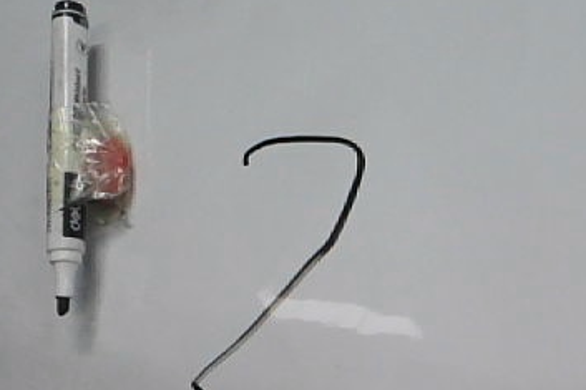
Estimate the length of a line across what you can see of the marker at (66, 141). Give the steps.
Physical size ≈ 13.7 cm
Opposite edges: (64, 312), (69, 0)
Apparent size = √((69 - 64)² + (312 - 0)²) = 312 px
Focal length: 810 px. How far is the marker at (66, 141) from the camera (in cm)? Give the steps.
Distance = focal length × physical size / apparent size = 810 × 13.7 / 312 = 35.6 cm
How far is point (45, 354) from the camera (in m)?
0.368
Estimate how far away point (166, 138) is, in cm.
34.6
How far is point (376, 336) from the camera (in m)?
0.275
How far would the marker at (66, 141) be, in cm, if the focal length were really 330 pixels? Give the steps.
Distance = focal length × physical size / apparent size = 330 × 13.7 / 312 = 14.5 cm
